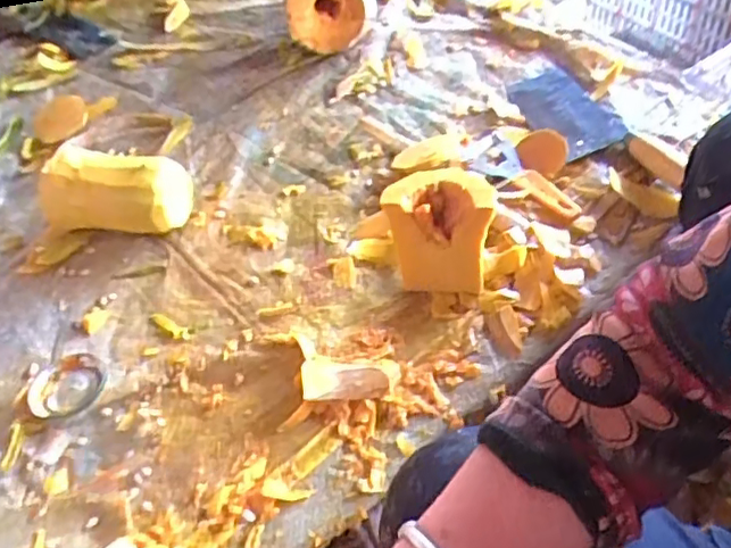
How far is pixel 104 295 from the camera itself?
0.689 m

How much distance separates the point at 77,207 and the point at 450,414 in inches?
17.04

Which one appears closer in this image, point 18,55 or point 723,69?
point 723,69

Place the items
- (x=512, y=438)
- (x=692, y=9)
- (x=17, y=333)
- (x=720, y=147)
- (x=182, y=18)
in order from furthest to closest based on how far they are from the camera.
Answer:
(x=692, y=9), (x=182, y=18), (x=17, y=333), (x=720, y=147), (x=512, y=438)

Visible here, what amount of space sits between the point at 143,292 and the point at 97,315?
0.048m

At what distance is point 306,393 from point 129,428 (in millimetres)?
158

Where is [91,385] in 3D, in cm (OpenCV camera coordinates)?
(-24.3, 10.0, 60.6)

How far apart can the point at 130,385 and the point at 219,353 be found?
83mm

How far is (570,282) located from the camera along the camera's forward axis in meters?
0.606

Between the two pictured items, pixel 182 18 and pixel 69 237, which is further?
pixel 182 18

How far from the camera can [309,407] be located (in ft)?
1.827

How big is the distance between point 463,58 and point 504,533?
0.688 meters

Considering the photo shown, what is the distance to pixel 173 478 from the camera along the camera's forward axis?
0.549m

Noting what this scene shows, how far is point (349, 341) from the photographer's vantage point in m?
0.602

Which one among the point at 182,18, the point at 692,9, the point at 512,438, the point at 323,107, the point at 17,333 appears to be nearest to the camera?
the point at 512,438

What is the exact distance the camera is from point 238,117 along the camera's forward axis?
84.2cm

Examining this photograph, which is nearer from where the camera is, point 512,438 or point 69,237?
point 512,438

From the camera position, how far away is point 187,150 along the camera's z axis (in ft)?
2.712

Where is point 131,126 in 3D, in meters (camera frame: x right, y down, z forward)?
(-0.293, -0.185, 0.852)

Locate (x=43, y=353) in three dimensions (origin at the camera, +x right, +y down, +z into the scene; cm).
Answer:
(-30.0, 7.4, 63.9)

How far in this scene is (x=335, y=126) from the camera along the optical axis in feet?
2.636

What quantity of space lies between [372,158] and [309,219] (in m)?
0.108

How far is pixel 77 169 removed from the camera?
2.223ft
